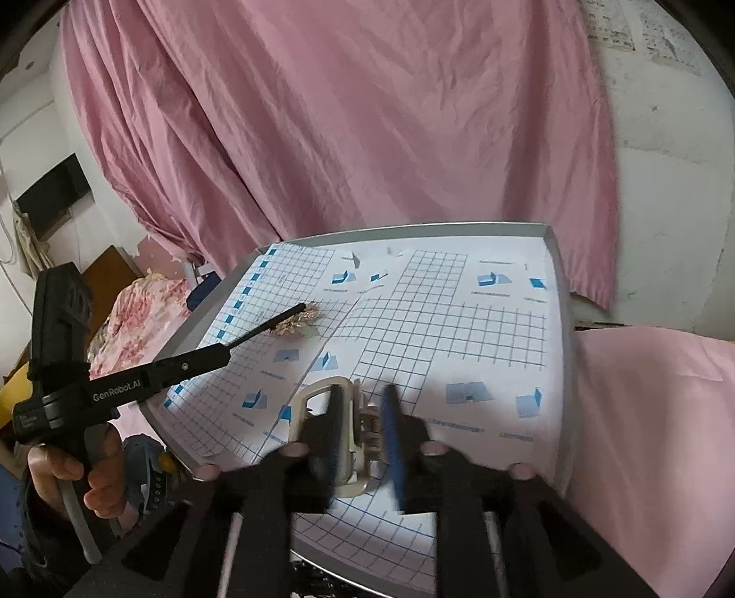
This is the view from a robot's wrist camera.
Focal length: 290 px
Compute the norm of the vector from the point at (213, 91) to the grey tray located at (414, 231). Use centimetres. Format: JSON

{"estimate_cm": 70.2}

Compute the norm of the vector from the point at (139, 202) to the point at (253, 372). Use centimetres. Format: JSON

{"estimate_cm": 128.0}

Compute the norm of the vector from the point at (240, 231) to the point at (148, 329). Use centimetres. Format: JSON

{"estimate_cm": 88.1}

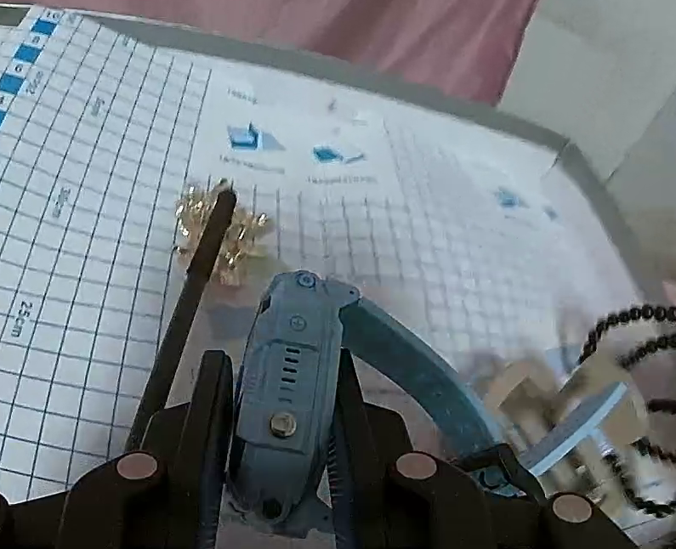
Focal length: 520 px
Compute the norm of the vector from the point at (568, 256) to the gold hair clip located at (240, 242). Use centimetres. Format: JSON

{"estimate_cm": 18.4}

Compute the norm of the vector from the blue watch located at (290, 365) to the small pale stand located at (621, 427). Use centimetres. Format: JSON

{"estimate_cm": 12.1}

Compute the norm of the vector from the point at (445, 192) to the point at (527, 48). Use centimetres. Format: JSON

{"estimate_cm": 68.1}

